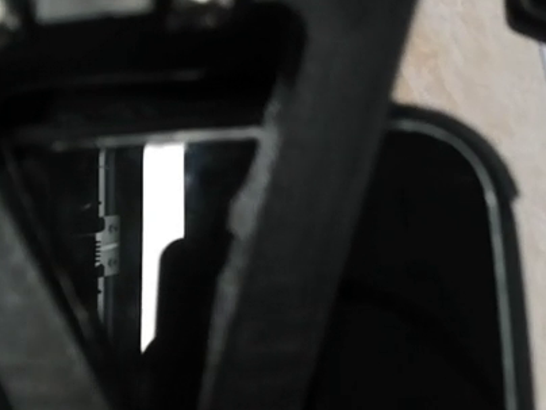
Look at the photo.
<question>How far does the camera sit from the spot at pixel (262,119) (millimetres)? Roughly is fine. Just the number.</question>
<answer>80</answer>
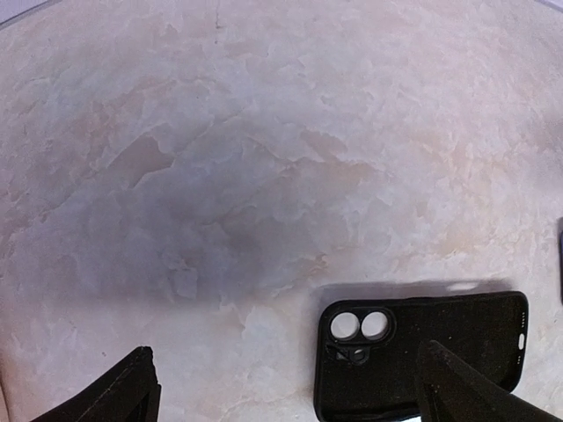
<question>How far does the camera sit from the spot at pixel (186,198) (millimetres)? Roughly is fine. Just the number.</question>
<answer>172</answer>
